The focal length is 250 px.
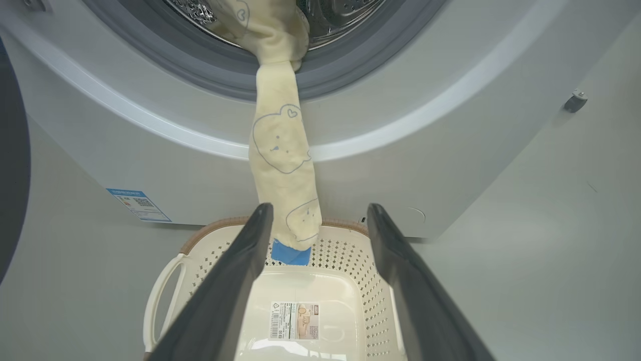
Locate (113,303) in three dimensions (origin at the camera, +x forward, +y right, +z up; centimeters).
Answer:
(40.9, -36.1, -22.3)

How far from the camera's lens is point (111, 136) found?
0.290m

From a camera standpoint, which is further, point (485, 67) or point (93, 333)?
point (93, 333)

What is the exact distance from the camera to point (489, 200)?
0.560 meters

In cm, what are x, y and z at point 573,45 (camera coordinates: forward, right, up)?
(18.5, 20.2, 10.4)

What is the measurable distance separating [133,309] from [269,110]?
1.415 ft

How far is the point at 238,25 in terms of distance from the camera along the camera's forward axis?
0.238 m

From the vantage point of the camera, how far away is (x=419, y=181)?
0.334 metres

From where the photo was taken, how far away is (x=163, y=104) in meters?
0.273

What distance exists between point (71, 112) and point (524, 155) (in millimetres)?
916

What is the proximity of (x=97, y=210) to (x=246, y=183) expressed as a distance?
0.396 metres

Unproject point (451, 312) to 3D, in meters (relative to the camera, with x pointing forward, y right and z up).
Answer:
(0.062, 0.033, -0.035)

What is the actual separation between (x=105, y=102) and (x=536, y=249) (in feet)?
2.467

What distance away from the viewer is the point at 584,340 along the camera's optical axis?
0.389 metres

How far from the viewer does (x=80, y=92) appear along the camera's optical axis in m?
0.239

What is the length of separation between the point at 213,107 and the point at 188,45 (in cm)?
6.5

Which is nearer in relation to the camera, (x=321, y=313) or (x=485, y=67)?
(x=485, y=67)

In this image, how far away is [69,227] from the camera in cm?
47.7

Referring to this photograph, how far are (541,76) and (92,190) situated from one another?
0.779m

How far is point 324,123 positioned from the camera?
0.942ft
